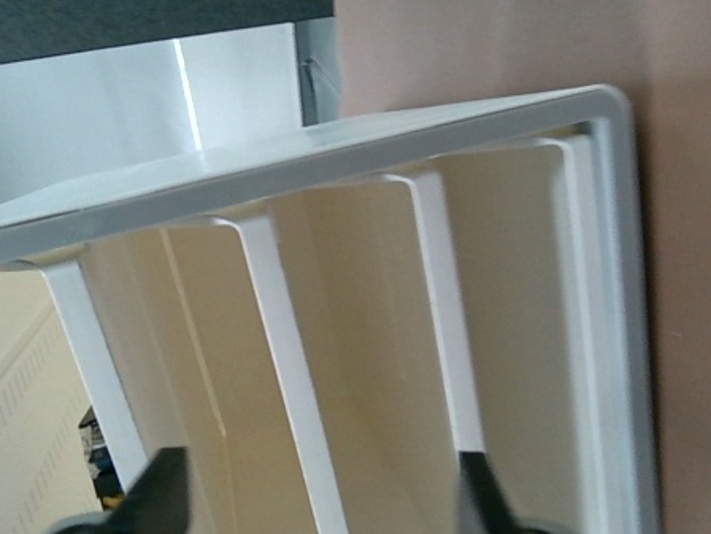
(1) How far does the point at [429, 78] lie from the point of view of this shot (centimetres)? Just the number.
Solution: 44.6
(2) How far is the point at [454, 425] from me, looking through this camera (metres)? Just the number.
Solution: 0.270
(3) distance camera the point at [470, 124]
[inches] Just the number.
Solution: 9.0
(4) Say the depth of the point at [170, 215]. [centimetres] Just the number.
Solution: 20.8
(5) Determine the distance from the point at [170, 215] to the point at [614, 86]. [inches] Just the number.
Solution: 7.5
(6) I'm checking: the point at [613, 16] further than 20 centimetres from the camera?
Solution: yes
